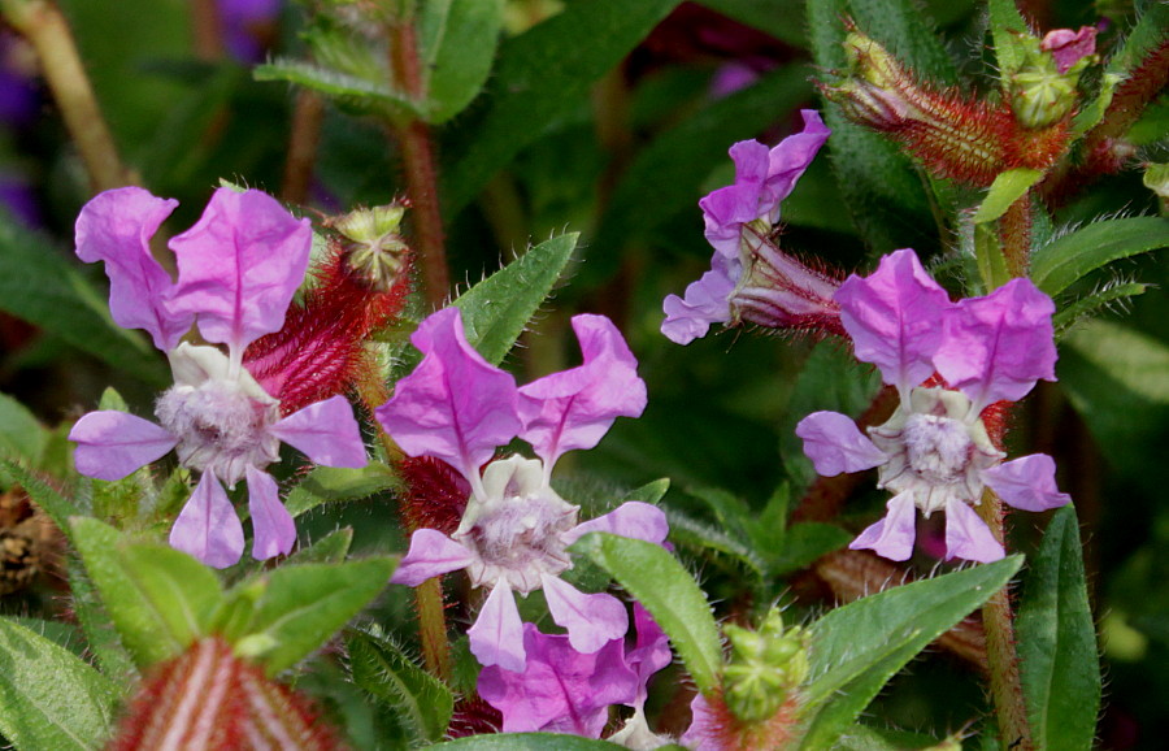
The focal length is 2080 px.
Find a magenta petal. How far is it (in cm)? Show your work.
Pixel: (452, 400)
Edges: (433, 315), (472, 483)
Size in pixels = √((472 − 433)² + (483 − 315)²) = 172 px
Real size ≈ 1.1 cm
Distance from the camera = focal length × real size ÷ size in pixels = 2080 × 1.1 ÷ 172 = 13.3 cm
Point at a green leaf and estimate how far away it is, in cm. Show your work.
Pixel: (886, 642)
Edges: (800, 746), (1021, 556)
Size in pixels = √((1021 − 800)² + (746 − 556)²) = 291 px
Real size ≈ 1.8 cm
Distance from the camera = focal length × real size ÷ size in pixels = 2080 × 1.8 ÷ 291 = 12.9 cm
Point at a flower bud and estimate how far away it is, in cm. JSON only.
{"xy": [763, 668], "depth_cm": 12.5}
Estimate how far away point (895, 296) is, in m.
0.132
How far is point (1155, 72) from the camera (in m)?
0.155
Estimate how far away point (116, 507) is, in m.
0.147
